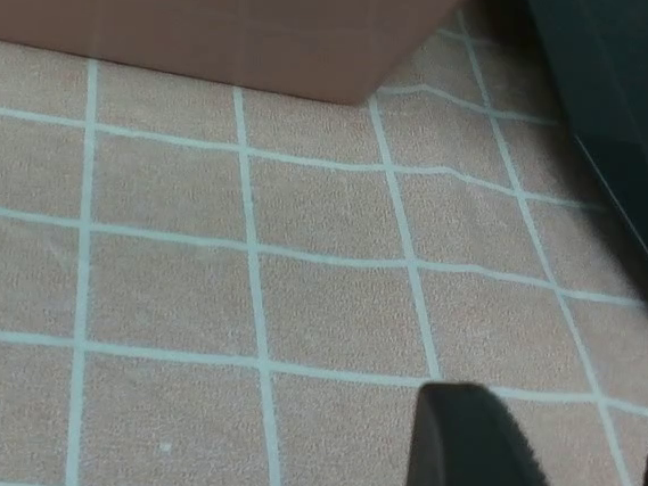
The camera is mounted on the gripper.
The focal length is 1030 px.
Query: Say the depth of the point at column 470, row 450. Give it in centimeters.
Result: Approximately 10.0 cm.
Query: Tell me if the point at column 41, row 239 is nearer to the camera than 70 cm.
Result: Yes
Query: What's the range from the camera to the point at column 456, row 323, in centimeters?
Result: I'd estimate 32.9 cm.
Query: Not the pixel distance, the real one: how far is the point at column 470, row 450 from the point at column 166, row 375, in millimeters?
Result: My estimate is 187 mm.
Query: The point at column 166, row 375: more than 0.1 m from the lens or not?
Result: Yes
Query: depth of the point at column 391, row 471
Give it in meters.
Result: That's 0.287 m.
